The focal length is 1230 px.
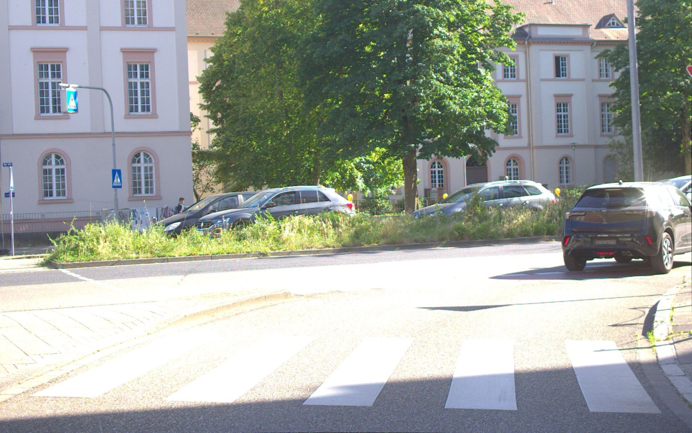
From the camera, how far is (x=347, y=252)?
28.3 meters

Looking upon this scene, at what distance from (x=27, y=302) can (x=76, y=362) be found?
724 cm

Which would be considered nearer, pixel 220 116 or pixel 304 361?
pixel 304 361

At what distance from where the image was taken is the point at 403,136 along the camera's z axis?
52.3 metres

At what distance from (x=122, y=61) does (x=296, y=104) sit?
8353 mm

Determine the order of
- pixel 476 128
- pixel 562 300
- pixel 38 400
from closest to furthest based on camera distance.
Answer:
pixel 38 400 → pixel 562 300 → pixel 476 128

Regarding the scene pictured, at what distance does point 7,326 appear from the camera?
1420cm

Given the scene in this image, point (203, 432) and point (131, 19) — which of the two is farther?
point (131, 19)

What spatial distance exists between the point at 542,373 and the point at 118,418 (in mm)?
3962

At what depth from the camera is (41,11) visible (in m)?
56.0

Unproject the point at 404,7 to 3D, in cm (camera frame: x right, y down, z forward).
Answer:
(247, -825, 5013)

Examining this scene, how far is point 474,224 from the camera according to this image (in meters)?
30.2

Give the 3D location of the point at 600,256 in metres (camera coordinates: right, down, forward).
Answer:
(4.24, 0.72, 20.38)

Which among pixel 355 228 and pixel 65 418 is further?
pixel 355 228

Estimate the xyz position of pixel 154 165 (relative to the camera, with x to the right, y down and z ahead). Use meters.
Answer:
(-8.84, -2.18, 57.74)

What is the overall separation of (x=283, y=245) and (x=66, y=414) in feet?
64.2

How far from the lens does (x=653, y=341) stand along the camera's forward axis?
41.6 feet

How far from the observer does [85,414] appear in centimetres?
854

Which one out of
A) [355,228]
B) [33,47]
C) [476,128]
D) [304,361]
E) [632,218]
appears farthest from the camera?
[33,47]

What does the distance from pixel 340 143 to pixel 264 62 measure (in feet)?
20.1

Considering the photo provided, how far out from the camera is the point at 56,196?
184 ft

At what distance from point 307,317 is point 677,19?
150 ft

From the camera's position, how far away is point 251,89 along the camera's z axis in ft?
224
